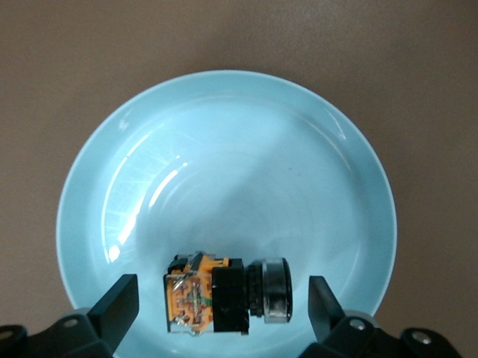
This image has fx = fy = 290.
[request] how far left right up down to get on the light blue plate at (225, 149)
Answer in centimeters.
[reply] 0.1 centimetres right, 8.1 centimetres up.
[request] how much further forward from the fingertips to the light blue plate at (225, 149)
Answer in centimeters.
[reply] 0.9 centimetres.
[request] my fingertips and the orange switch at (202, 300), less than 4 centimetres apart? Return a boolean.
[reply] True
